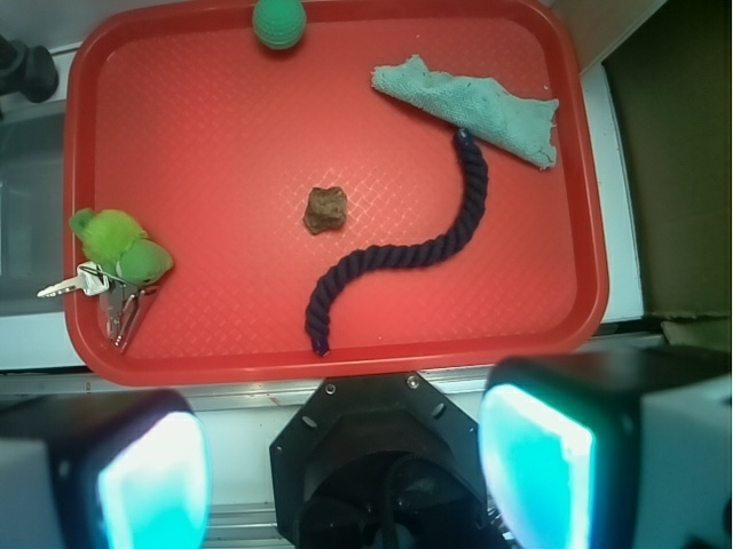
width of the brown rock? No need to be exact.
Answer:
around 31 millimeters
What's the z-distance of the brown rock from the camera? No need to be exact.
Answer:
around 285 millimeters
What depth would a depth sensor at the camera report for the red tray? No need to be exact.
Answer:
around 288 millimeters
